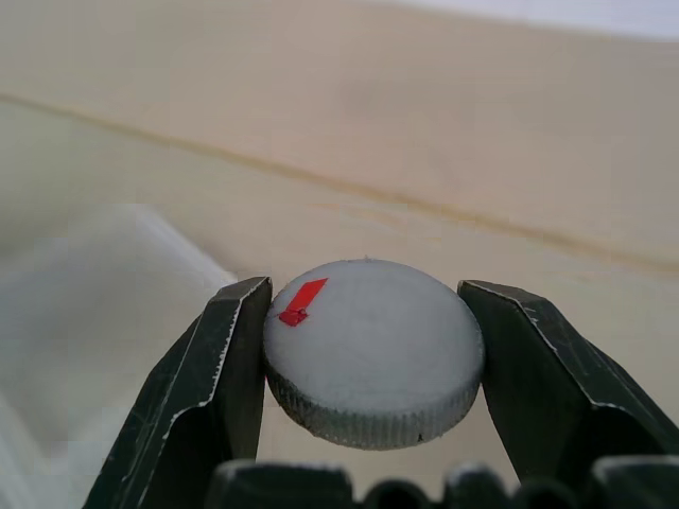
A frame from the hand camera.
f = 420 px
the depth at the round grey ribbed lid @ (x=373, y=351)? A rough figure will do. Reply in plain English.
Along the camera's viewing axis, the round grey ribbed lid @ (x=373, y=351) is 8 centimetres out.
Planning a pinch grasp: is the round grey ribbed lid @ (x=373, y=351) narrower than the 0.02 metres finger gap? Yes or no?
No.
